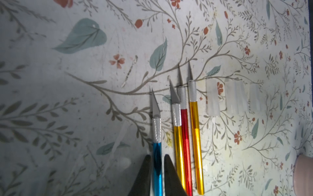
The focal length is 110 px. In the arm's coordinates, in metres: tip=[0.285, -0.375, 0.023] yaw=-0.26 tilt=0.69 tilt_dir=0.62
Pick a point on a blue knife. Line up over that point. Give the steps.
Blue knife: at (156, 146)
Where the gripper would land: (156, 160)
Error right in the picture ≈ 0.000 m
Error up in the picture ≈ 0.012 m
Picture right, in the arm's axes = (cos(yaw), sin(yaw)) = (cos(-0.26), sin(-0.26)) = (0.966, -0.257)
Picture up, in the arm's axes = (-sin(yaw), cos(yaw)) = (0.257, 0.966)
Move = error right × picture right + error up × picture up = 0.000 × (0.966, -0.257) + 0.012 × (0.257, 0.966) = (0.003, 0.012) m
New position = tip + move = (0.285, -0.375) + (0.003, 0.012) = (0.288, -0.363) m
Length of the move = √(0.003² + 0.012²) = 0.012 m
Lined up already (within 0.02 m)? 0.012 < 0.02, so yes
